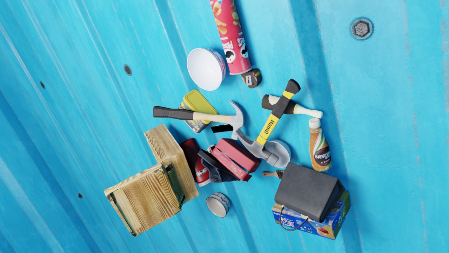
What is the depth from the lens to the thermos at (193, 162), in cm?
139.0
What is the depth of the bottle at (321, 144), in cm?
96.5
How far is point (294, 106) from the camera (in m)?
0.944
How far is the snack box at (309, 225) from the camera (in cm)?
104.7
